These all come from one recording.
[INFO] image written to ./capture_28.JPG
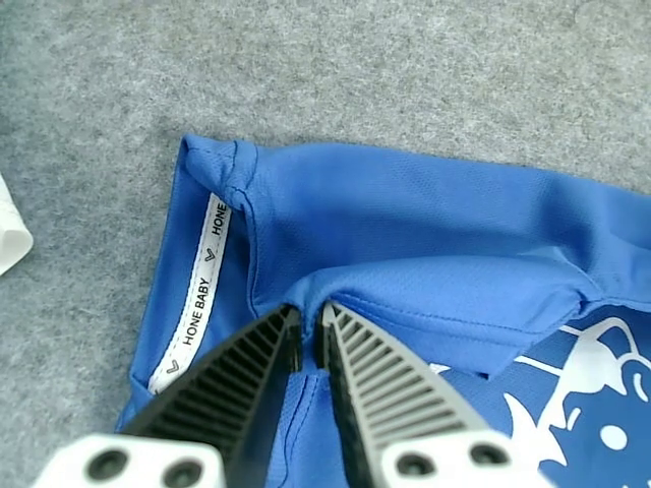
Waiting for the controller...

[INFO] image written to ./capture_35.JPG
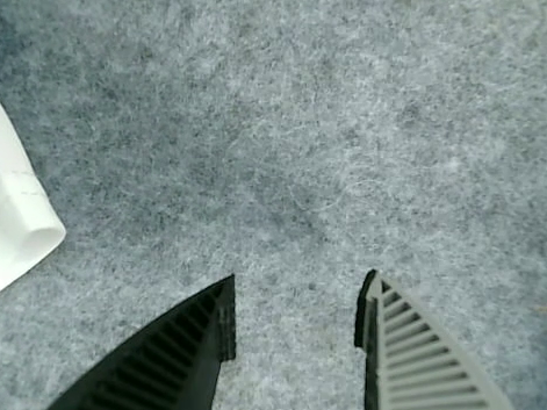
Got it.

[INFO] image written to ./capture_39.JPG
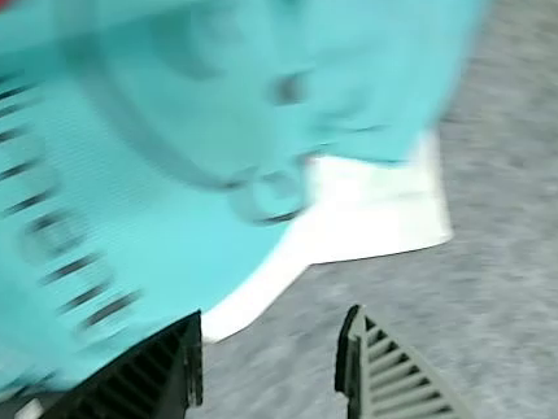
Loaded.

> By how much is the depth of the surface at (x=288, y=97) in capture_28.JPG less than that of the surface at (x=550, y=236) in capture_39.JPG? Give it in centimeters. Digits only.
5.5
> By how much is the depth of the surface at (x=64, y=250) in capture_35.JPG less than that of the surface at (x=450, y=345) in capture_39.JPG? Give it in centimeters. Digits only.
10.5
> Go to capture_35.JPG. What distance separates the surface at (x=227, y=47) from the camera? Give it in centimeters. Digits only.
12.9
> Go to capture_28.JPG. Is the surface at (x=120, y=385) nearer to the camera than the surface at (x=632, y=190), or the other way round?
surface at (x=120, y=385)
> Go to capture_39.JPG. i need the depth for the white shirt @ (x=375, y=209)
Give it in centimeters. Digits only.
22.6
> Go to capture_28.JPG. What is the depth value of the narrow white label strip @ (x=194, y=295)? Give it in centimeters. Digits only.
16.6
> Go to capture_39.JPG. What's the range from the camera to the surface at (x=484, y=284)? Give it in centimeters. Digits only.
24.1
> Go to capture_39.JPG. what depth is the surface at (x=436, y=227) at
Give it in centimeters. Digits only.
23.5
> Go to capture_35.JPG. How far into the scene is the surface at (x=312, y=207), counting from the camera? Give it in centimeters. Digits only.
13.6
